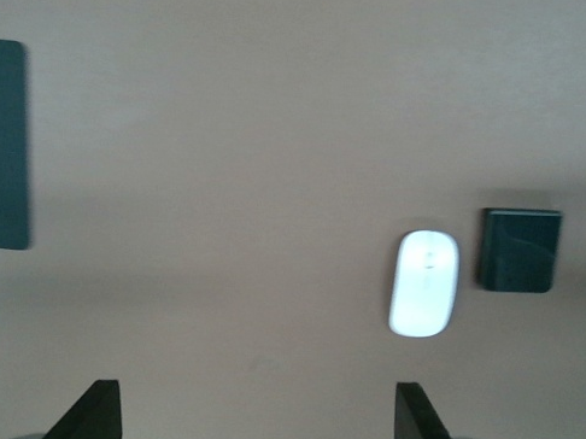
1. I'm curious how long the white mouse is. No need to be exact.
~11 cm
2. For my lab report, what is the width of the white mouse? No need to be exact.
~6 cm
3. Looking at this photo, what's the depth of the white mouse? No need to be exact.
~46 cm
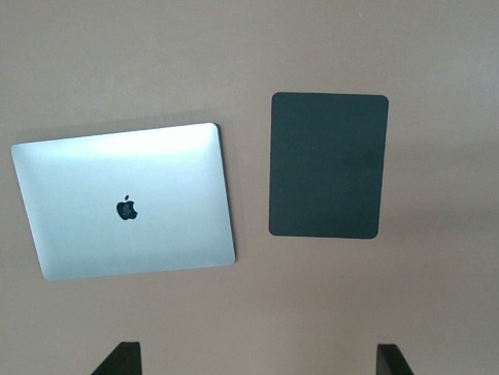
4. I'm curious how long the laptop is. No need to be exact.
~31 cm
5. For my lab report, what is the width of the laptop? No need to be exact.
~21 cm
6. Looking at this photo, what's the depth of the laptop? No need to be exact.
~59 cm
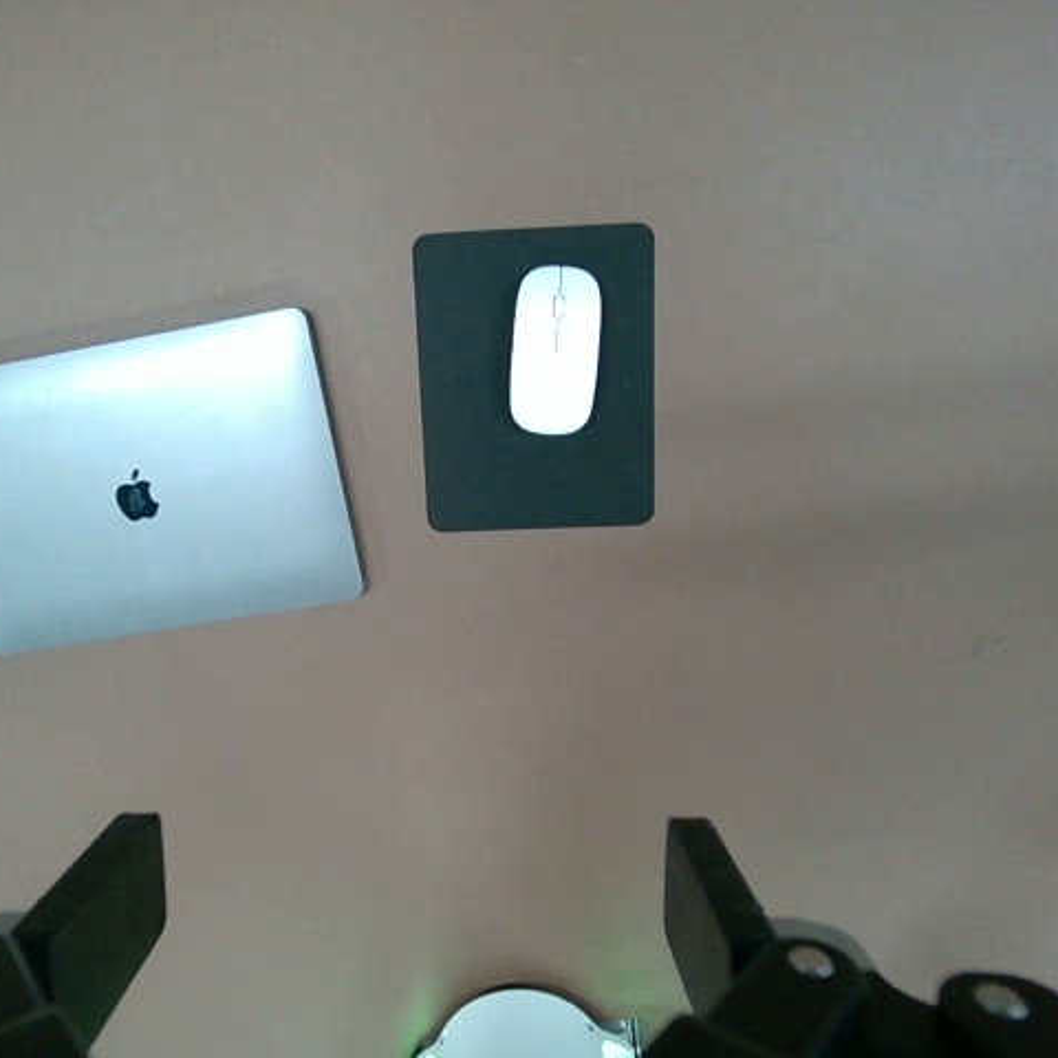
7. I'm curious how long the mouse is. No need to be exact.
~11 cm
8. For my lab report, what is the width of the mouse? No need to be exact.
~6 cm
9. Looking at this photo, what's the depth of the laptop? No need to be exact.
~62 cm
